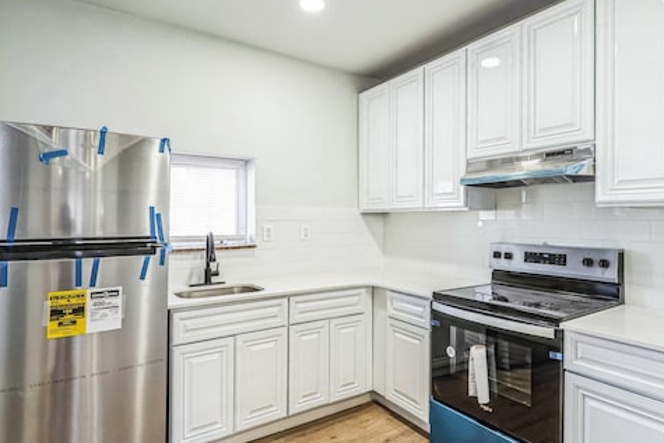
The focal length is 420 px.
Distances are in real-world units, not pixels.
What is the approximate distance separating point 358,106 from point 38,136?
2.41 meters

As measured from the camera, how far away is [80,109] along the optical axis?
2484 mm

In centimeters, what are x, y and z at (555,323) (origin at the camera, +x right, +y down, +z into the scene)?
(98, 45, 185)

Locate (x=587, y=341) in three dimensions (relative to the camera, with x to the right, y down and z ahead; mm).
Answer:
(1074, 503, 1761)

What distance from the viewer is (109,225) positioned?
1.97m

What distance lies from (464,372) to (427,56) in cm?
230

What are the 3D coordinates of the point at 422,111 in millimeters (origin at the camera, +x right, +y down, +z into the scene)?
(637, -774, 2934)

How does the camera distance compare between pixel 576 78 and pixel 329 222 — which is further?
pixel 329 222

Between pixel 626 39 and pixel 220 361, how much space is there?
8.44 ft

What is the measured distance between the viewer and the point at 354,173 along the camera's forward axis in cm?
363

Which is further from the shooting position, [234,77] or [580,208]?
[234,77]

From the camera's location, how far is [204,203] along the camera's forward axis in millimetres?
3020

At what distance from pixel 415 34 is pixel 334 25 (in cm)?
56

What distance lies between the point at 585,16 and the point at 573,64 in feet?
0.73

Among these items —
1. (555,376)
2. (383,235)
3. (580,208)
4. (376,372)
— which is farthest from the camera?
(383,235)

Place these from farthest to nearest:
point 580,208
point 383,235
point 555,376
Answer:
point 383,235, point 580,208, point 555,376

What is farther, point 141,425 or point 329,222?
point 329,222

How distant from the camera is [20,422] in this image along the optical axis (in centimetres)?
181

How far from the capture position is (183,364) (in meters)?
2.29

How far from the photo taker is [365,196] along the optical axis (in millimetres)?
3526

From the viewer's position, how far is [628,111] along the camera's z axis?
184cm

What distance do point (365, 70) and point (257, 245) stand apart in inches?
67.6

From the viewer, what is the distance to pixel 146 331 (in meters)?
2.07
